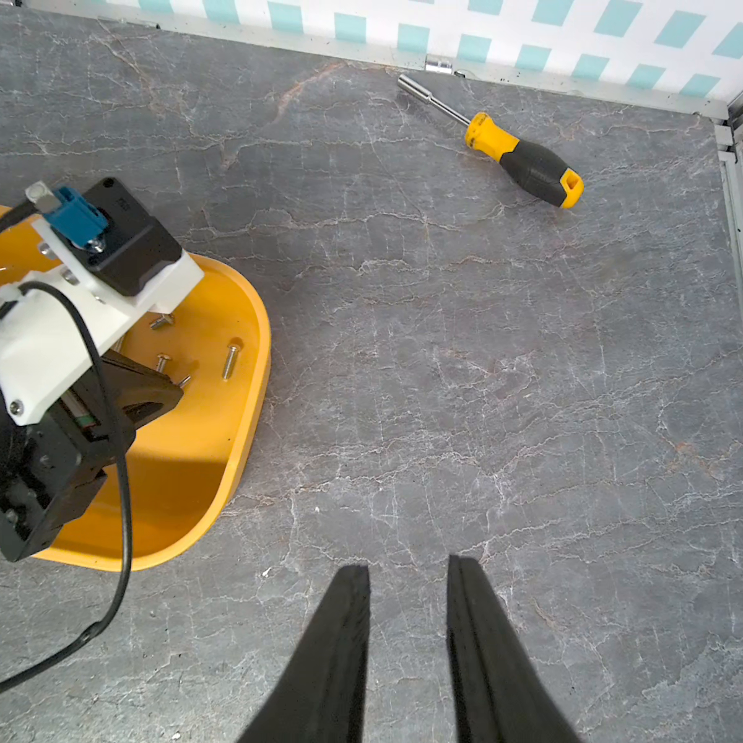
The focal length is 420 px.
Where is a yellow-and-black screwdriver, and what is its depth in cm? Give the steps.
Position in the image: (539, 171)
Edges: (399, 78), (579, 198)
Size in pixels = sqrt((579 - 399)**2 + (198 - 78)**2) = 216 px
Real size ~ 19.0 cm
Distance from the camera = focal length * real size / size in pixels = 420 * 19.0 / 216 = 36.9 cm
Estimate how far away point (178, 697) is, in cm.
25.7
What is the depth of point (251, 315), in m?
0.29
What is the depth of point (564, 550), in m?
0.31
